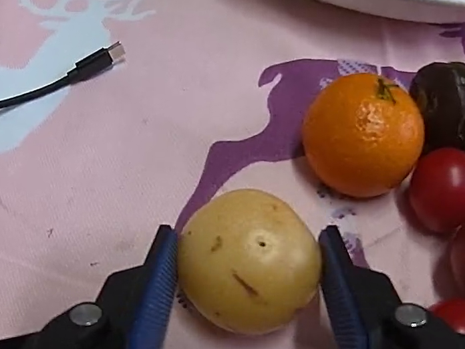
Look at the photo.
Suppose a coordinate system puts the tan-orange fruit near (361, 132) at a lower x than the small red tomato near (447, 183). Toward which image side, right or left, does x increase?

right

If the tan-orange fruit near (361, 132) were spun around to face directly away from the pale yellow round fruit near (246, 253), which side of the picture would it be facing, left or right?

right

Turned a quarter turn counterclockwise, would the pale yellow round fruit near (246, 253) sit above the small red tomato near (447, 183) in the picture?

no

